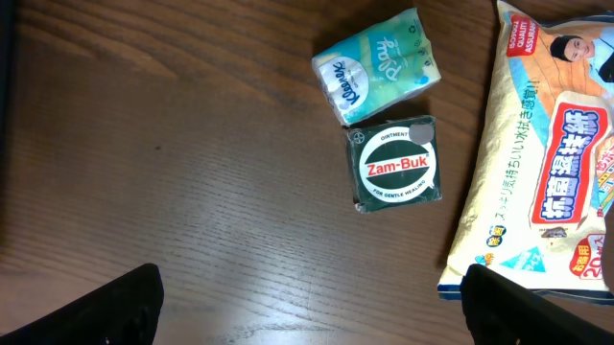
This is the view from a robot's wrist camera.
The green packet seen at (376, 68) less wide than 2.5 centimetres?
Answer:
no
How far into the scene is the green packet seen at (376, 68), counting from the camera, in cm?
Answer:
20.3 centimetres
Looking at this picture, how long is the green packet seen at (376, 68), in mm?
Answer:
77 millimetres
